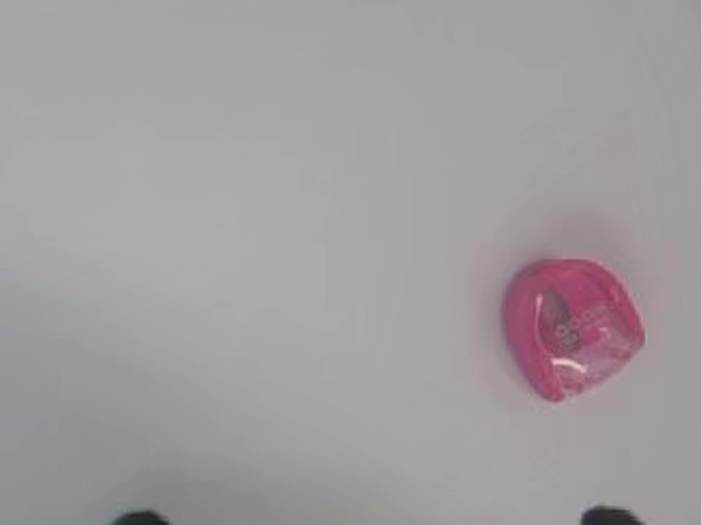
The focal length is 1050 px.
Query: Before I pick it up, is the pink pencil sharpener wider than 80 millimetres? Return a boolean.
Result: False
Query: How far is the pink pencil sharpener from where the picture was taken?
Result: 314 millimetres
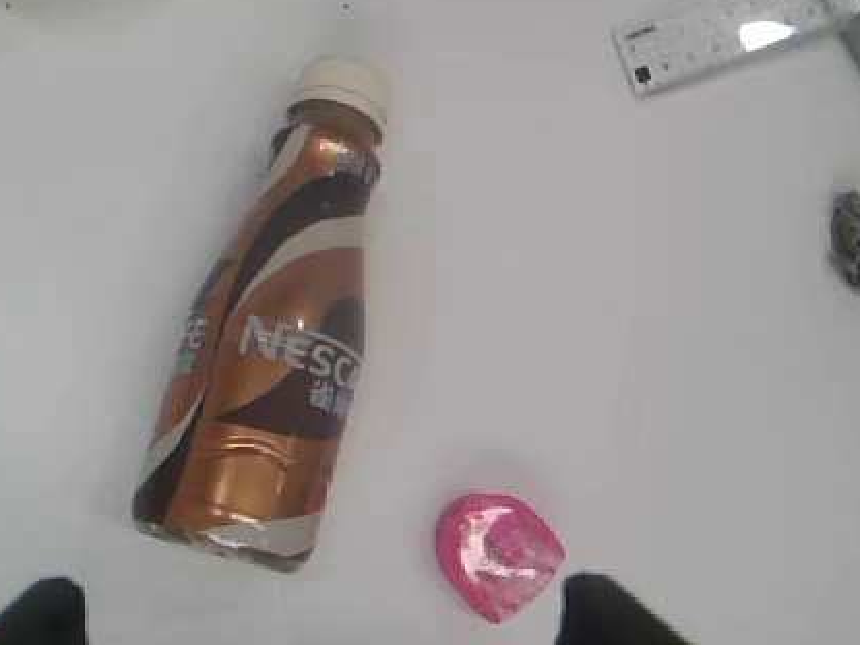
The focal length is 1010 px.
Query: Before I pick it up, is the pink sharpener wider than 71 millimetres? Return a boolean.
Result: False
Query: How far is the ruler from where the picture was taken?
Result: 386 millimetres
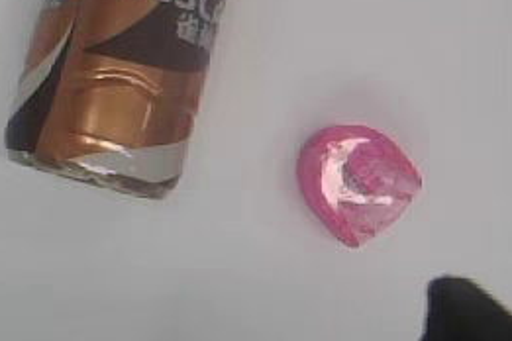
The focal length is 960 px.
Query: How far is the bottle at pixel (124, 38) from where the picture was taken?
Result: 285 millimetres
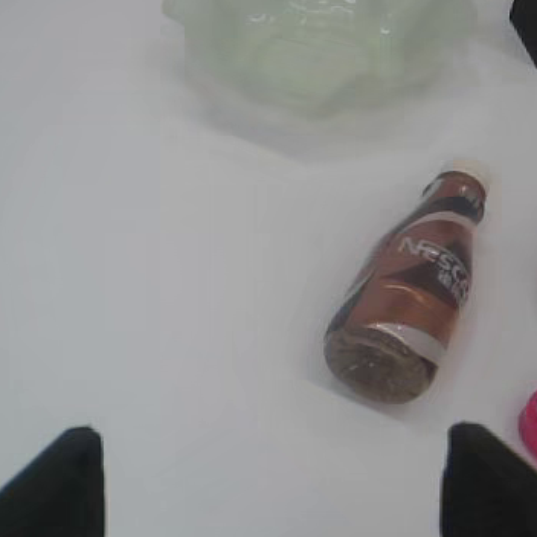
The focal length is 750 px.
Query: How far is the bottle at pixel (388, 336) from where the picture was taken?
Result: 352 millimetres
